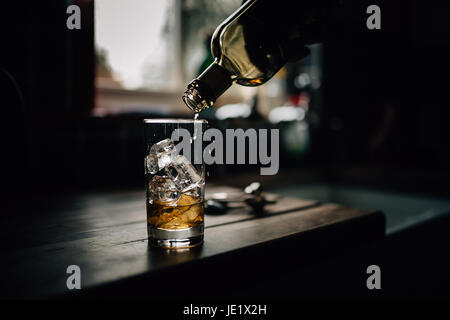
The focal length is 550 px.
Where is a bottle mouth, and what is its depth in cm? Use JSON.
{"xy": [194, 100], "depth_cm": 60.5}
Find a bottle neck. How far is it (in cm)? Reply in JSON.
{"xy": [207, 88], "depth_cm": 59.7}
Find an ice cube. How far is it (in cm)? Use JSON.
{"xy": [183, 174], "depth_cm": 61.5}
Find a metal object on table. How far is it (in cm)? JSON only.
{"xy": [239, 197], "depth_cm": 84.3}
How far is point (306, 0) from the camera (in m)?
0.67
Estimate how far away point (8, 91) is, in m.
0.88
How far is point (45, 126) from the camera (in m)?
1.19
